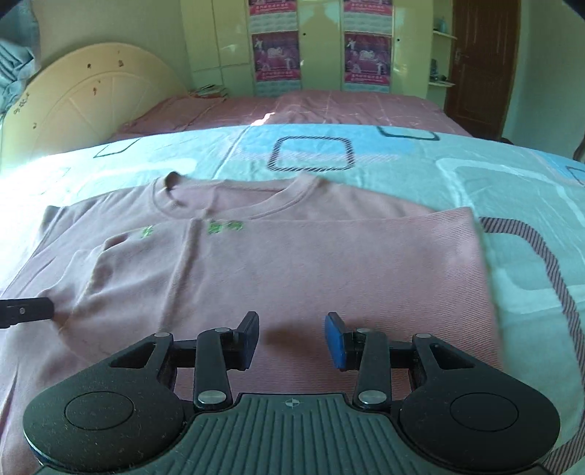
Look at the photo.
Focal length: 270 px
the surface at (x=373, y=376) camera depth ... 6.6 cm
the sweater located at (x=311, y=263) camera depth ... 20.8 cm
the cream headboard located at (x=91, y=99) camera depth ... 100.6 cm
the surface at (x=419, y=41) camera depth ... 156.2 cm
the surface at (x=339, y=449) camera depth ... 4.2 cm
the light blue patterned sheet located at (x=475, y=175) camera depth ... 29.2 cm
